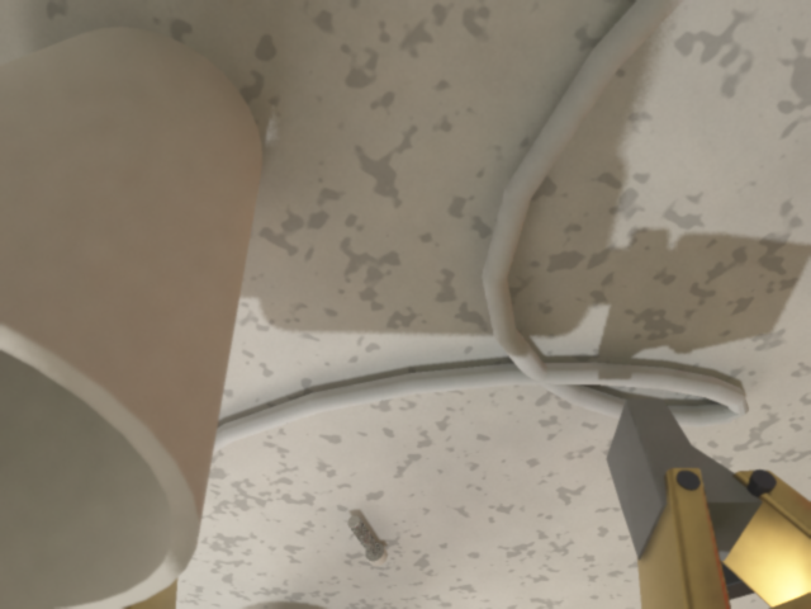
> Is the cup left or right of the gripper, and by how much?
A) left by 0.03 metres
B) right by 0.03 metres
A
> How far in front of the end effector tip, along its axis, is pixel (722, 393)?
0.02 metres.
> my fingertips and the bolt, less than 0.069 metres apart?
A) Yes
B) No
B
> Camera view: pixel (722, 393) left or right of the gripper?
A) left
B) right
B
